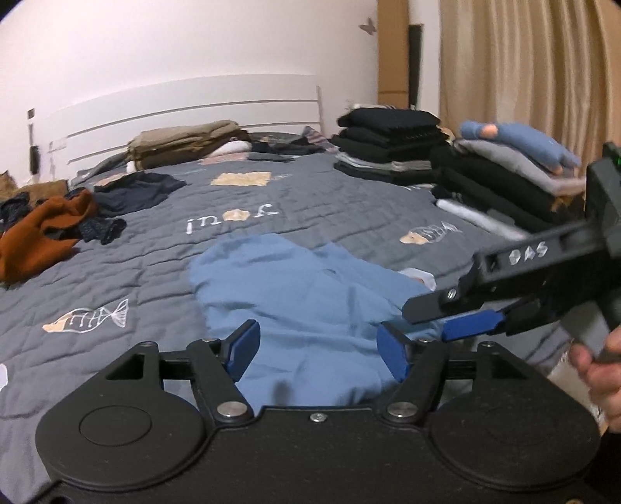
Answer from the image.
Question: Which is farther away in this picture, the surface at <548, 123> or the white headboard at <193, 108>? Answer in a sentence.
Answer: Of the two, the surface at <548, 123> and the white headboard at <193, 108>, the farther is the white headboard at <193, 108>.

Question: Which one is farther, camera-wise: the surface at <241, 130> or the surface at <564, 232>? Answer in a sentence.
Answer: Of the pair the surface at <241, 130> and the surface at <564, 232>, the one farther out is the surface at <241, 130>.

Question: what is distance of the surface at <75, 217> to the camera
Answer in a sentence.
Answer: Judging by eye, the surface at <75, 217> is 497 millimetres from the camera.

Question: What's the camera depth reading for the surface at <427, 109>? Answer in a sentence.
Answer: From the viewpoint of this photo, the surface at <427, 109> is 1714 millimetres away.

Question: How far is the surface at <564, 232> to the surface at <75, 217>? Answer in a sentence.
Answer: From the surface at <564, 232> to the surface at <75, 217> it is 802 millimetres.

